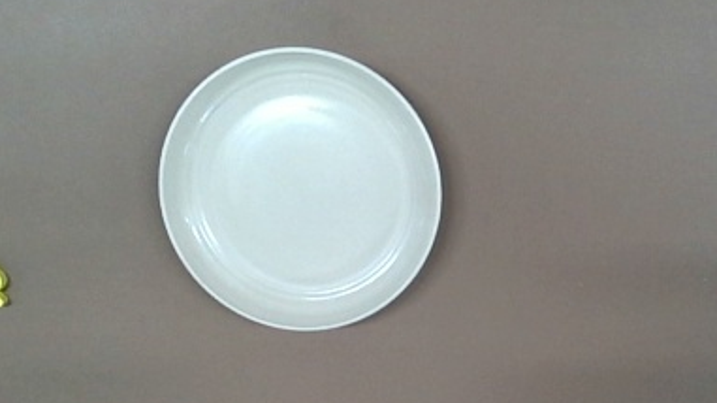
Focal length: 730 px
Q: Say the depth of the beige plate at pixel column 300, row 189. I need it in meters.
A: Estimated at 0.531 meters.
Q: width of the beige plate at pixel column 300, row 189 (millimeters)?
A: The beige plate at pixel column 300, row 189: about 201 millimeters.
